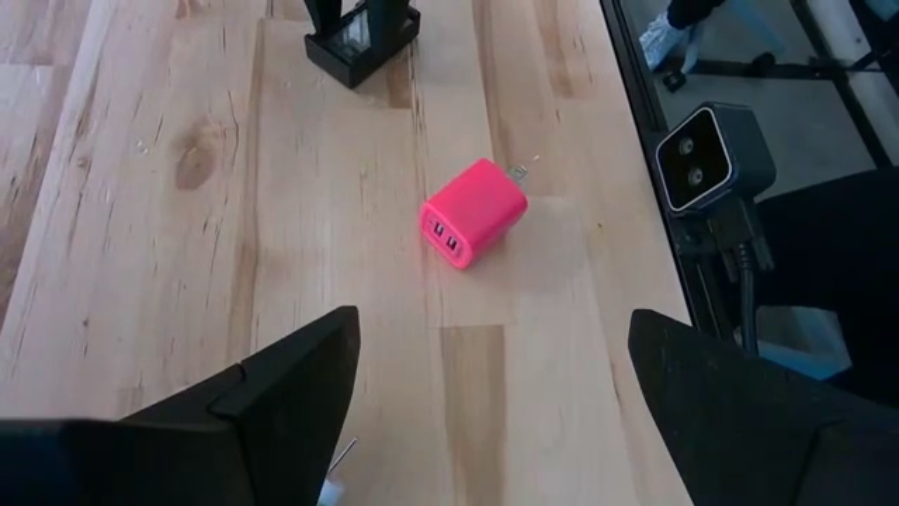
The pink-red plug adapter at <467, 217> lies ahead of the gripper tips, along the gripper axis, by 100mm.
